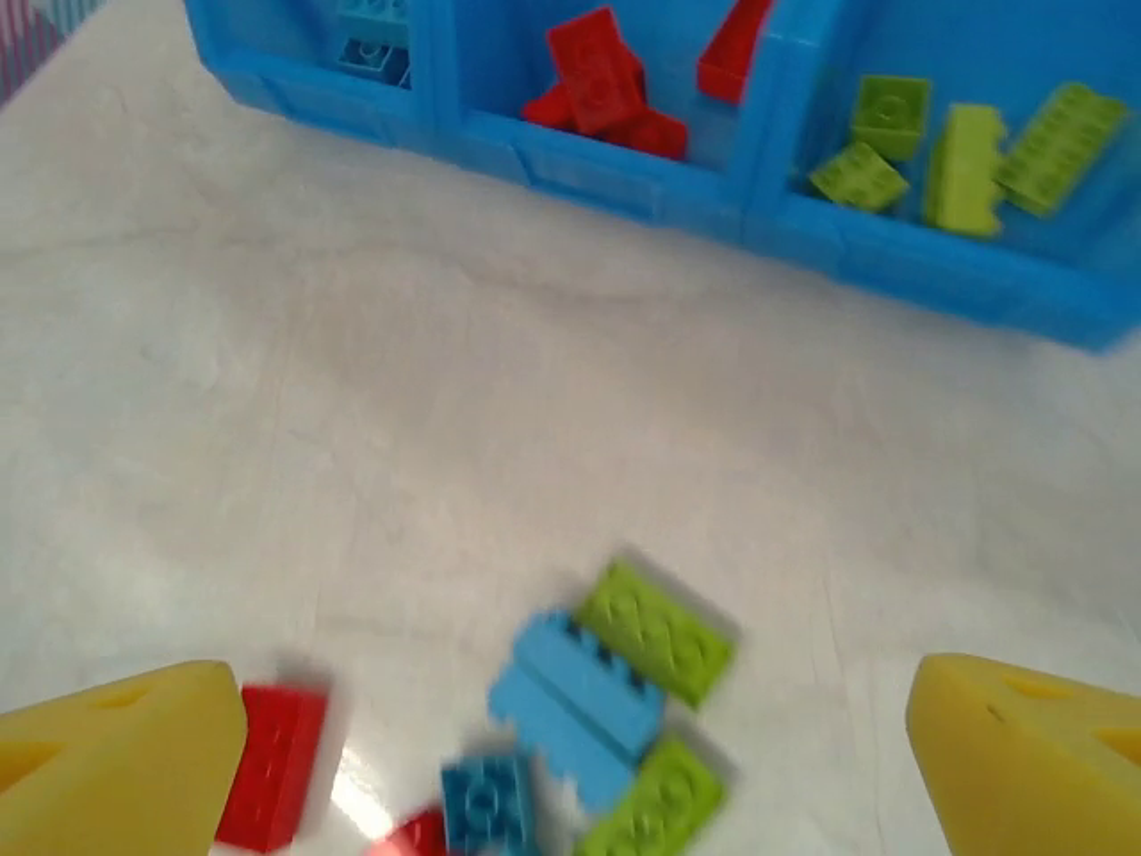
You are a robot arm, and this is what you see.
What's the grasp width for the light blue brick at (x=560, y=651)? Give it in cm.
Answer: 2.6 centimeters
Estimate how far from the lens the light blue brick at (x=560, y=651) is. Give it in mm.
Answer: 278 millimeters
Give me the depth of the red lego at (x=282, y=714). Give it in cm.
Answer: 29.9 centimeters
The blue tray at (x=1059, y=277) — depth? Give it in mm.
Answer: 260 millimeters
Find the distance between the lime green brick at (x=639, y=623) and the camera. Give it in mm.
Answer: 300 millimeters
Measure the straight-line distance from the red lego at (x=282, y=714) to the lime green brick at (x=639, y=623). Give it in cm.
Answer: 15.8 centimeters
